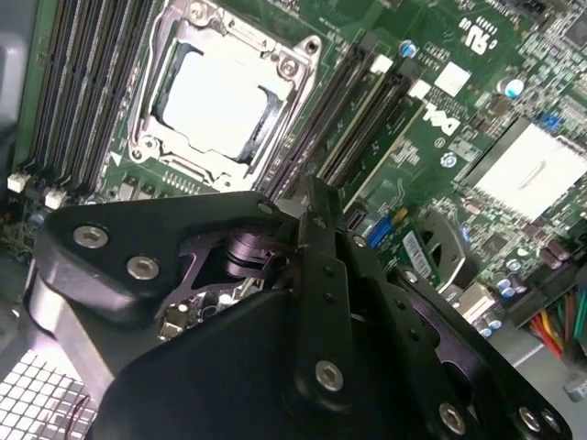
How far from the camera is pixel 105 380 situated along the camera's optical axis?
62mm

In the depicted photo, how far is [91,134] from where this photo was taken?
0.195m

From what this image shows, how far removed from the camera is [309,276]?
90 mm

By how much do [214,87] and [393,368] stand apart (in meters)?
0.148

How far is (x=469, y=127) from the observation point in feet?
0.611

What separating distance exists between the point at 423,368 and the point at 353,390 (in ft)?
0.069

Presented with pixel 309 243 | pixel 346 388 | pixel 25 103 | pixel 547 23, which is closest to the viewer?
pixel 346 388

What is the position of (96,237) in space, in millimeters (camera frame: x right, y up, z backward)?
(-39, -4, -73)

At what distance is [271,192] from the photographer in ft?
0.683

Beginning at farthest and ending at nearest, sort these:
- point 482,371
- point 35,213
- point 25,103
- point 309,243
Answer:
point 35,213 > point 25,103 > point 309,243 > point 482,371

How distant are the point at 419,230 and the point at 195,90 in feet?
0.430

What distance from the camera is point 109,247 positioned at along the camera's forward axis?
0.072 m

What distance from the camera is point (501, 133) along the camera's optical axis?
0.187 meters

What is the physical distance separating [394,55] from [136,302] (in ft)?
0.516

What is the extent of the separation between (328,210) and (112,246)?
0.086 metres

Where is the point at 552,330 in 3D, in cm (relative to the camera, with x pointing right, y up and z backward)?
(15.2, -6.6, -21.0)

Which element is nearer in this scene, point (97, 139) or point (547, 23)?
point (547, 23)

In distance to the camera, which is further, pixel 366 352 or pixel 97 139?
pixel 97 139

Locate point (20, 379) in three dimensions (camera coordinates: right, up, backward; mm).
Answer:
(-146, -87, -193)

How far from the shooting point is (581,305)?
0.661 feet

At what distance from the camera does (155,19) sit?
16.4 centimetres

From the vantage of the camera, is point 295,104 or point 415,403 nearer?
point 415,403

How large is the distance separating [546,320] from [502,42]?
159 mm
